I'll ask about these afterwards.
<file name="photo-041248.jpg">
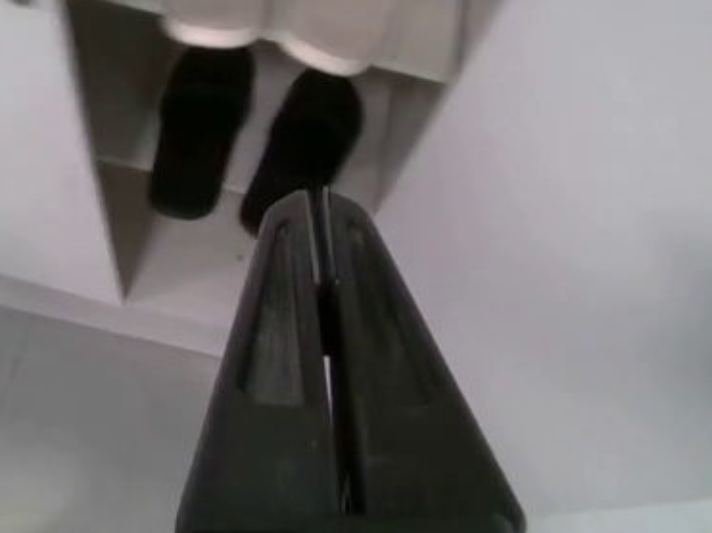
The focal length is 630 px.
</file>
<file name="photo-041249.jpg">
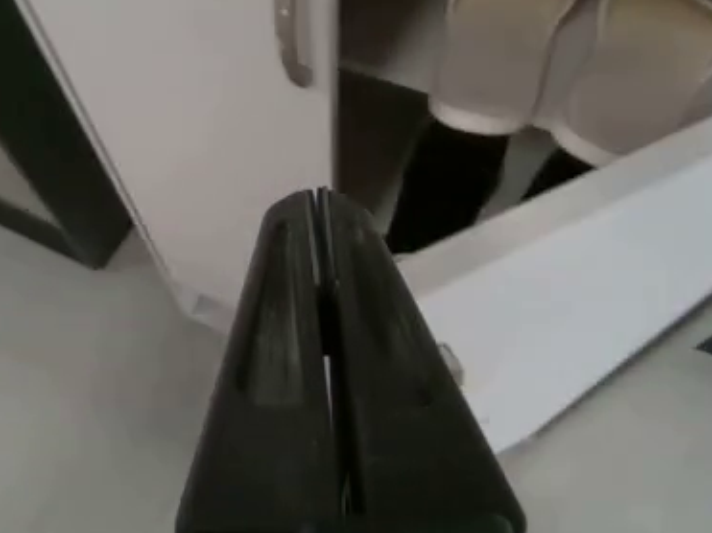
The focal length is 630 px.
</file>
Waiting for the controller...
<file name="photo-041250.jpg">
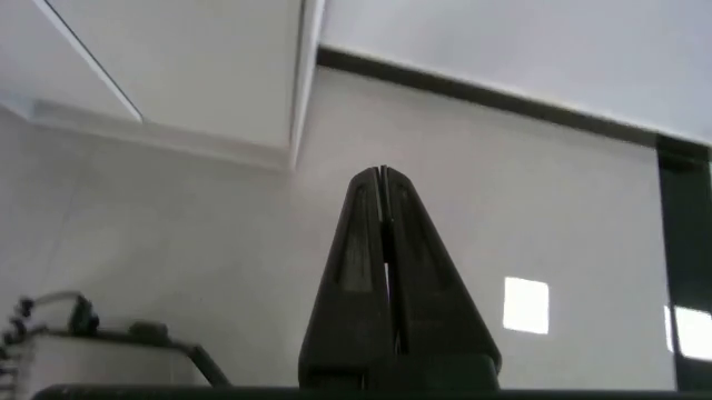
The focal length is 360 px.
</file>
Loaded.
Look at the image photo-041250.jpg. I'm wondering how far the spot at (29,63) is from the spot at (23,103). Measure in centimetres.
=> 24.9 centimeters
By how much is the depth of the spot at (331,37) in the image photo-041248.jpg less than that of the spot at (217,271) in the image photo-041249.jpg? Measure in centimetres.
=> 42.2 centimeters
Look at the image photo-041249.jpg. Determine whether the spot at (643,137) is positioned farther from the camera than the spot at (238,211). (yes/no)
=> no
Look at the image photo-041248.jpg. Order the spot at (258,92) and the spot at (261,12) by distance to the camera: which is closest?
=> the spot at (261,12)
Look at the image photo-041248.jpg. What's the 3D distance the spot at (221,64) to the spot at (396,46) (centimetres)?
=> 25.8 centimeters
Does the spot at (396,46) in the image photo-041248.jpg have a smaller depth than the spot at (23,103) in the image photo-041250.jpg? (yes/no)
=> yes
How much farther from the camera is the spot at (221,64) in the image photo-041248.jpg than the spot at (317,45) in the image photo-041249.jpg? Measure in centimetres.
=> 24.6 centimeters
